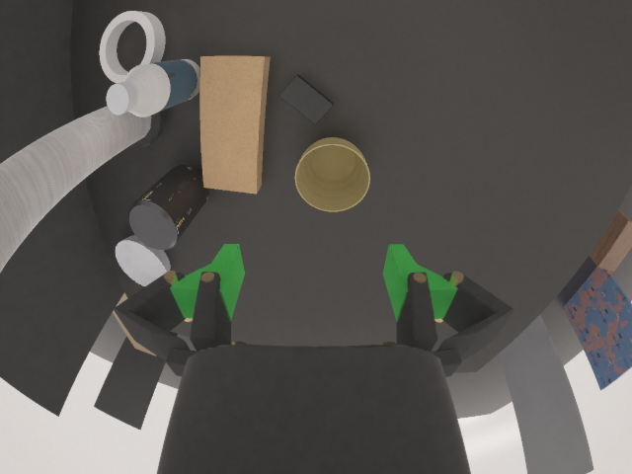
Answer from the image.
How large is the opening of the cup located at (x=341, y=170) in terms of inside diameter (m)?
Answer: 0.08 m
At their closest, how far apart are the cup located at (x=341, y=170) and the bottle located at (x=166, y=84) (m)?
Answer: 0.15 m
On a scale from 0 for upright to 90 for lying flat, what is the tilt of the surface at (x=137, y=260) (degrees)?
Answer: 89 degrees
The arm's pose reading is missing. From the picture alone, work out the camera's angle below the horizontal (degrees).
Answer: 53 degrees
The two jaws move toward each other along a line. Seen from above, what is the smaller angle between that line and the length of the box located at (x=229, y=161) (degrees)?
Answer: 83 degrees
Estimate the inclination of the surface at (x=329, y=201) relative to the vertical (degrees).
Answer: 5 degrees
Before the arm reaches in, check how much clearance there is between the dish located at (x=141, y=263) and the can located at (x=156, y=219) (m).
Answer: 0.11 m
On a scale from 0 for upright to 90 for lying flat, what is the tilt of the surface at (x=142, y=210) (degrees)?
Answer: 89 degrees
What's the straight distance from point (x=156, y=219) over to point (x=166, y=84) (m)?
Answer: 0.15 m
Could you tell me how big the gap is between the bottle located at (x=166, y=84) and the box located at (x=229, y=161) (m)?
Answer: 0.01 m
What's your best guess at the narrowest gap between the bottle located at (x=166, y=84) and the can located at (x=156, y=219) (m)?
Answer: 0.09 m
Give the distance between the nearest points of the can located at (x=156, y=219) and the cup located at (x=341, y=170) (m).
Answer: 0.14 m
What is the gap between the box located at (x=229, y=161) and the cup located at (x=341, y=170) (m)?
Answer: 0.05 m
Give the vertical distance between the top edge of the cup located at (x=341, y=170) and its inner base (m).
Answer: 0.06 m
